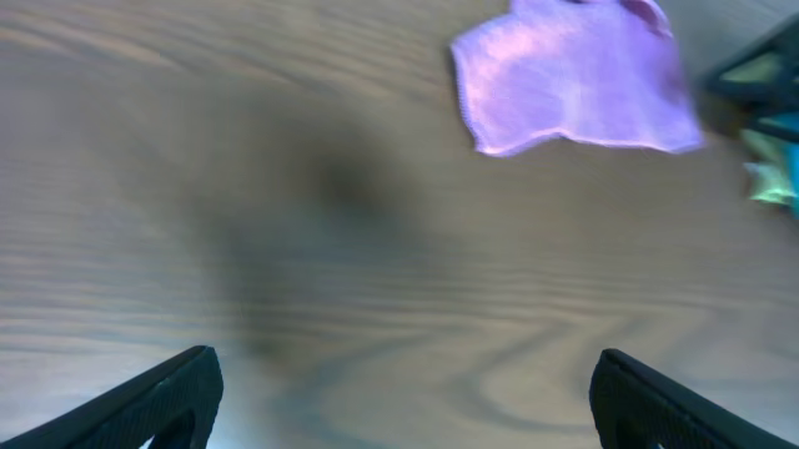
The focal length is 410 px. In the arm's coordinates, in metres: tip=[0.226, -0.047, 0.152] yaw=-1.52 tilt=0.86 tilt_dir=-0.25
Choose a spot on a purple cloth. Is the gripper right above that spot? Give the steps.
Purple cloth: at (569, 70)
Where the gripper would land: (308, 371)
Offset right in the image ≈ 0.216 m
Offset up in the image ≈ 0.269 m
Image right, in the arm's axes = (cos(yaw), sin(yaw)) = (cos(-1.52), sin(-1.52)) = (0.051, -0.999)
Image up, in the arm's axes = (-sin(yaw), cos(yaw)) = (0.999, 0.051)
Move = offset right × image right + offset up × image up = 0.216 × (0.051, -0.999) + 0.269 × (0.999, 0.051) = (0.280, -0.202) m
Goal = tip + move = (0.226, -0.047) + (0.280, -0.202) = (0.506, -0.249) m
Distance to move = √(0.280² + (-0.202)²) = 0.345 m
Lined up (within 0.02 m)? 0.345 ≥ 0.02, so no
